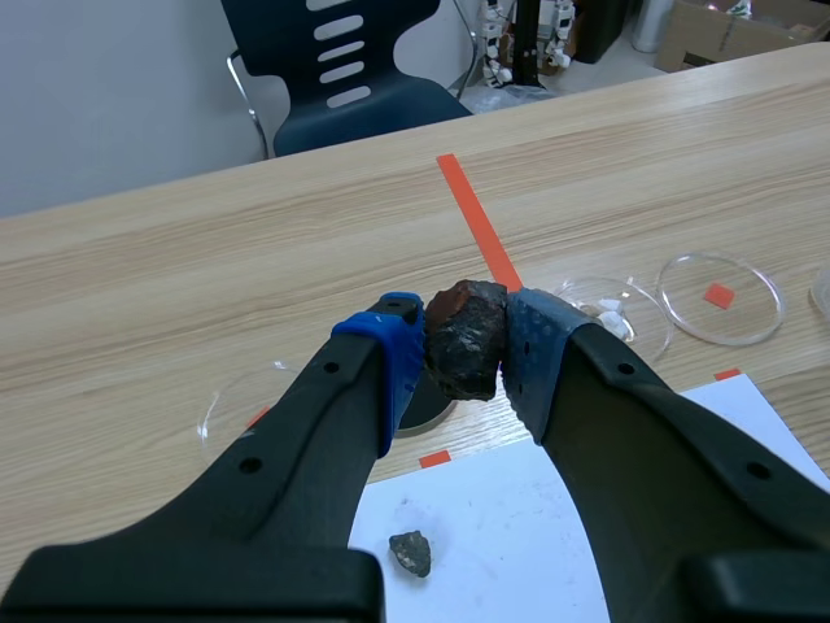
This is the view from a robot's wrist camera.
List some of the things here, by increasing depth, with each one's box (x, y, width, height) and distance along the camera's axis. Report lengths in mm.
white paper sheet: [350, 375, 480, 248]; 302 mm
red tape strip: [419, 450, 32, 19]; 336 mm
black round disc: [398, 370, 55, 65]; 355 mm
clear petri dish: [197, 361, 100, 104]; 372 mm
clear petri dish: [552, 276, 121, 86]; 399 mm
clear petri dish: [658, 252, 127, 95]; 402 mm
red tape strip: [704, 283, 31, 27]; 403 mm
red tape strip: [437, 154, 86, 138]; 453 mm
dark blue chair: [222, 0, 249, 158]; 1128 mm
cardboard box: [655, 0, 175, 71]; 1730 mm

